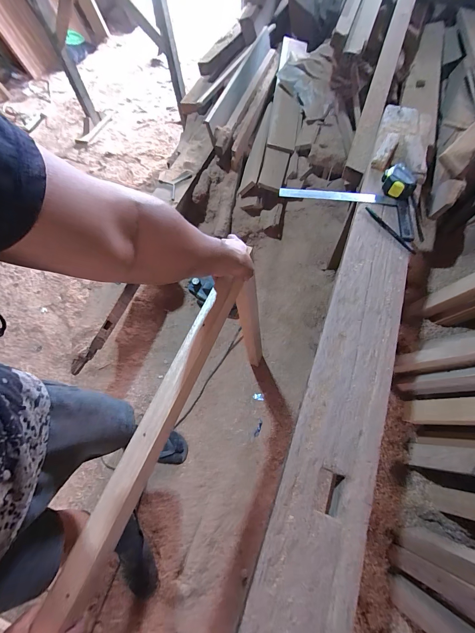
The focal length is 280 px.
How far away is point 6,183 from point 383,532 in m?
0.995

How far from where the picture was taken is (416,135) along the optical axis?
0.703 meters

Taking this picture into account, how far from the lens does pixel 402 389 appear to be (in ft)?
2.758

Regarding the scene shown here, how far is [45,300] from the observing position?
1495 millimetres

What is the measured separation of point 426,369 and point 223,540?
89.1cm

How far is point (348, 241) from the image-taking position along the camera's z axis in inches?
24.02

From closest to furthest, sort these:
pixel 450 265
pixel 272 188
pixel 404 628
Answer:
pixel 404 628 → pixel 450 265 → pixel 272 188

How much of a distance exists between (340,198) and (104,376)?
3.899ft

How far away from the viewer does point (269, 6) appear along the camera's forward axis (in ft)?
4.904

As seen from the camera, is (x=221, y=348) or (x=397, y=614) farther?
(x=221, y=348)

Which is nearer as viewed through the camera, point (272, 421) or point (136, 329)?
point (272, 421)

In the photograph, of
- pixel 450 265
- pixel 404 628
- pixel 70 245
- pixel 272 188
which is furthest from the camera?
pixel 272 188

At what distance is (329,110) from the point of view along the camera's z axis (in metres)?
1.233

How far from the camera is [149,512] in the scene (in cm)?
106.5

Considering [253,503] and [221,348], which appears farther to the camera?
[221,348]

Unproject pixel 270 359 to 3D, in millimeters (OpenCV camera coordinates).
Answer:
(159, 207, 1364)

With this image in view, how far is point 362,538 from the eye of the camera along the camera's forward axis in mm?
384

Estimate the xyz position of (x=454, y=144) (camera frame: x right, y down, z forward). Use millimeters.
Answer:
(658, -522, 860)

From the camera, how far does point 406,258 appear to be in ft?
1.921

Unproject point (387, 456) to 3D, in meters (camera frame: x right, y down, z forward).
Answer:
(0.427, 0.398, 0.806)

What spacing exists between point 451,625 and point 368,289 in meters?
0.687

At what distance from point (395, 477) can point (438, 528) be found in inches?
5.11

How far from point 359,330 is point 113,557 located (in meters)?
1.185
